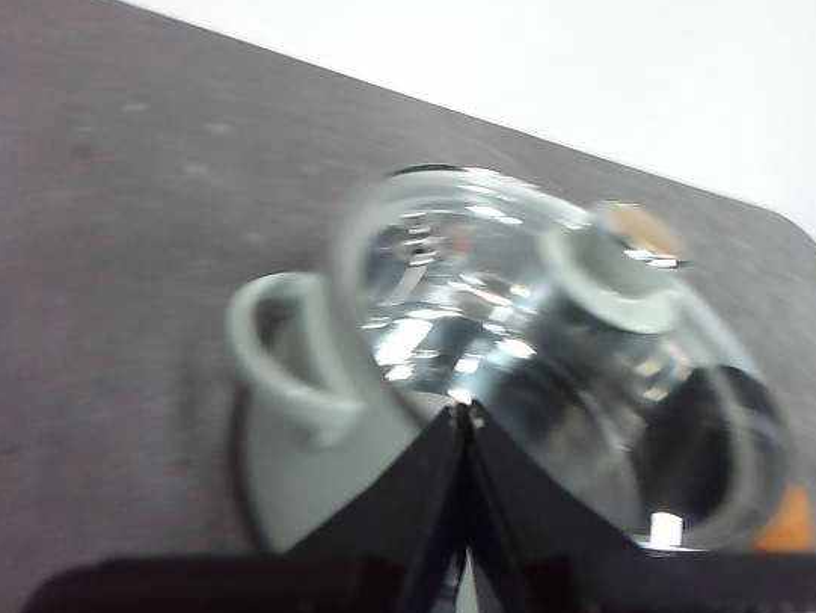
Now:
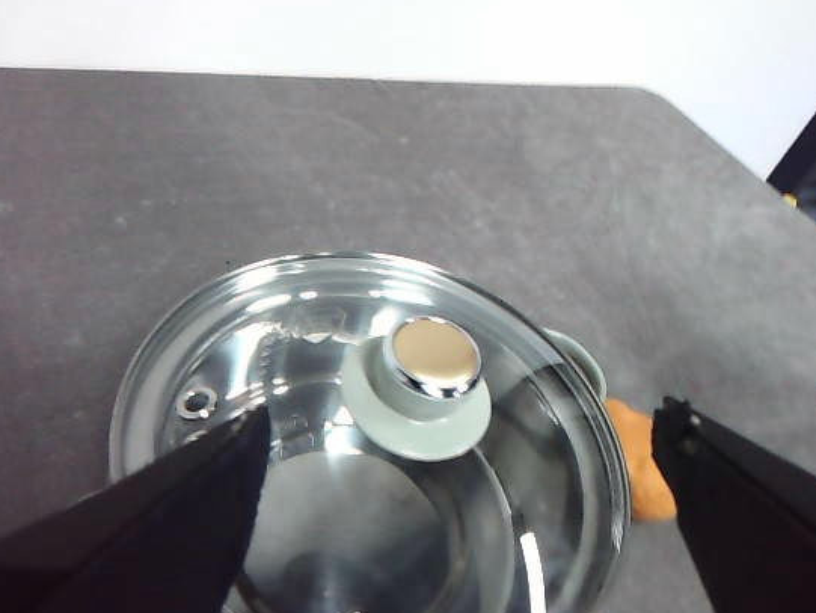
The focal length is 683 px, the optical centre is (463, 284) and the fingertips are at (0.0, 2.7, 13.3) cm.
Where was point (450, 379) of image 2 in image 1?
[657, 254]
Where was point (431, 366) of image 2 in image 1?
[642, 241]
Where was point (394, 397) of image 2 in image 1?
[603, 262]
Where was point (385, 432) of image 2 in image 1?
[585, 292]
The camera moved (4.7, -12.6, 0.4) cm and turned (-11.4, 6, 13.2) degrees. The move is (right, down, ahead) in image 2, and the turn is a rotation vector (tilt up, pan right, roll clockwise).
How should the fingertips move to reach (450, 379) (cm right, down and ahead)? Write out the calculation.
In image 1: (657, 254)
Lens distortion: small
Without the rotation = (657, 254) rotated by (11.4, -6, -13.2) degrees = (560, 82)
Parallax in y = 82 - 379 = -297 px
Pixels from centre = 82 - 284 = -202 px
Depth = (focal length * move down - pixels from centre * move ahead) / parallax = (683 * (-12.6) - (-202) * 0.4) / (-297) = (-8605.8 - (-80.8)) / (-297) = -8525 / (-297) = 28.7 cm
Right of the camera = (x - centre x) * depth / focal length = (450 - 463) * 28.7 / 683 = -0.5 cm
Down from the camera = (y - centre y) * depth / focal length = (379 - 284) * 28.7 / 683 = 4.0 cm
Offset = (right, down, depth) - fingertips = (-0.5, 4.0, 28.7) - (0.0, 2.7, 13.3) = (-0.5, 1.3, 15.4) cm
Between the fingers? no
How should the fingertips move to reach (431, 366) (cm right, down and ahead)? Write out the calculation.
In image 1: (642, 241)
Lens distortion: small
Without the rotation = (642, 241) rotated by (11.4, -6, -13.2) degrees = (543, 72)
Parallax in y = 72 - 366 = -294 px
Pixels from centre = 72 - 284 = -212 px
Depth = (focal length * move down - pixels from centre * move ahead) / parallax = (683 * (-12.6) - (-212) * 0.4) / (-294) = (-8605.8 - (-84.8)) / (-294) = -8521 / (-294) = 29.0 cm
Right of the camera = (x - centre x) * depth / focal length = (431 - 463) * 29.0 / 683 = -1.4 cm
Down from the camera = (y - centre y) * depth / focal length = (366 - 284) * 29.0 / 683 = 3.5 cm
Offset = (right, down, depth) - fingertips = (-1.4, 3.5, 29.0) - (0.0, 2.7, 13.3) = (-1.4, 0.8, 15.7) cm
Between the fingers? no
